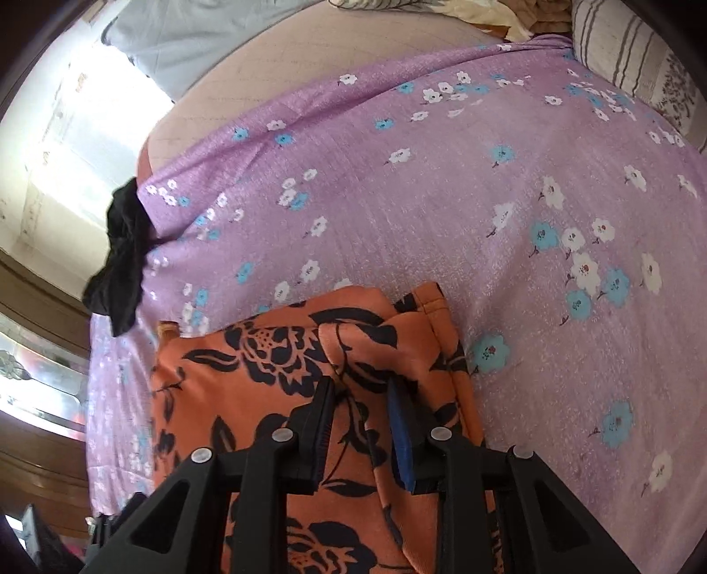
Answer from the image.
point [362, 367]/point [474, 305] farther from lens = point [474, 305]
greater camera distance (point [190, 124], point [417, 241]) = point [190, 124]
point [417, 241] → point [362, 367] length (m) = 0.102
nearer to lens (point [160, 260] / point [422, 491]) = point [422, 491]
